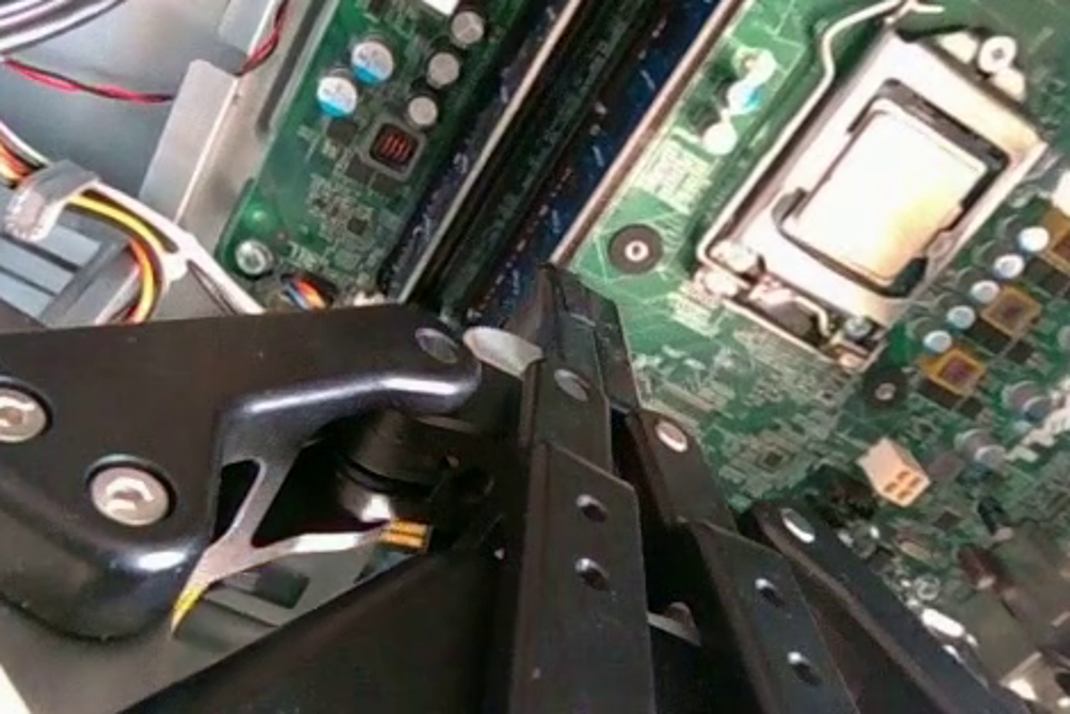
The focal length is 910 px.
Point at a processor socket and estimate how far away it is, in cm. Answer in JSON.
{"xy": [902, 188], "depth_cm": 19.2}
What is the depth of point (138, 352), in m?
0.09
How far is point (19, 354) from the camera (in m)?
0.08
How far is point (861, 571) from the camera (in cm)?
11.8
